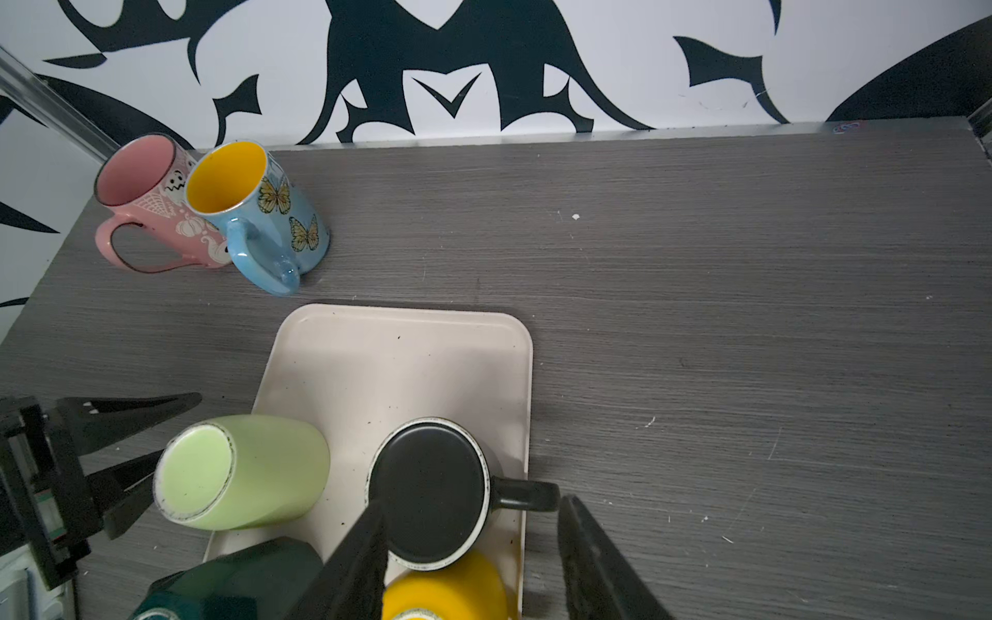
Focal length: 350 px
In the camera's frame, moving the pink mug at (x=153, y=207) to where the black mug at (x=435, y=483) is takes 28.8cm right, 19.6cm down and 12.2cm back.
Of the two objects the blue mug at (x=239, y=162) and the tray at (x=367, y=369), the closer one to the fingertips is the tray.
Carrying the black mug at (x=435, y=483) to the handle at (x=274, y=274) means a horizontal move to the left in the frame.
